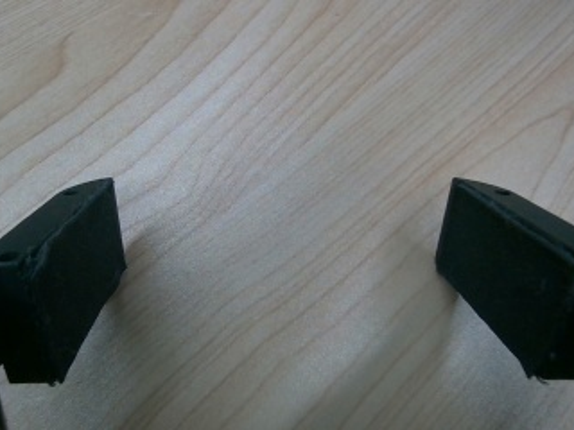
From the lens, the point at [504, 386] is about 3.8 inches away.
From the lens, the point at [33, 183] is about 4.1 inches away.
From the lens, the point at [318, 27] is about 5.3 inches away.
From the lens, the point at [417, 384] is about 3.7 inches away.
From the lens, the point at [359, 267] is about 4.1 inches away.
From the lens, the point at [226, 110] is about 4.7 inches away.
